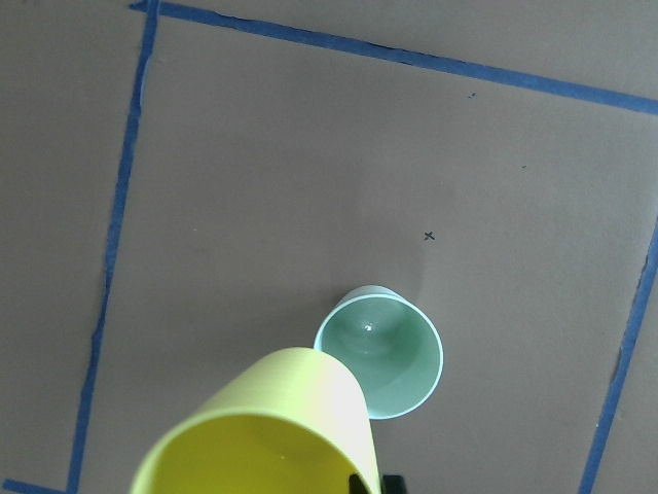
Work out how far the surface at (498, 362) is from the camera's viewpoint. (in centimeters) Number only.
36.4
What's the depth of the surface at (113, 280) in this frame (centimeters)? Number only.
37.0
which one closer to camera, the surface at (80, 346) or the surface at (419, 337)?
surface at (419, 337)
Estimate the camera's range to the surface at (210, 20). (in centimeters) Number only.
34.8
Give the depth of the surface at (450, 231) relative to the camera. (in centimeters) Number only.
35.5
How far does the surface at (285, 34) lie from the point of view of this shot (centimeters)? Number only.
34.6
